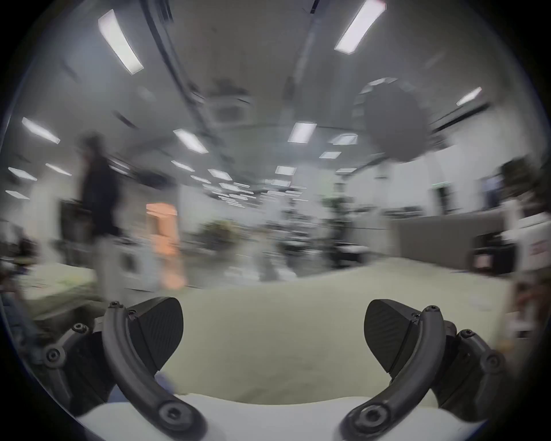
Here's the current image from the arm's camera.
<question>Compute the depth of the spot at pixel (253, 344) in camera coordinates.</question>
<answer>It's 47.6 centimetres away.</answer>
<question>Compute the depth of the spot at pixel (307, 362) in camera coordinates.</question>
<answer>It's 35.4 centimetres away.</answer>
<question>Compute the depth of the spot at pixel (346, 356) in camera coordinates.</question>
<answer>It's 34.2 centimetres away.</answer>
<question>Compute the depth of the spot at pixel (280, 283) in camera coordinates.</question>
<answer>It's 112.9 centimetres away.</answer>
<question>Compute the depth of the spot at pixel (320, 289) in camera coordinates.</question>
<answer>It's 91.2 centimetres away.</answer>
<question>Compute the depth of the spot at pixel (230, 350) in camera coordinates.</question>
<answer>It's 44.1 centimetres away.</answer>
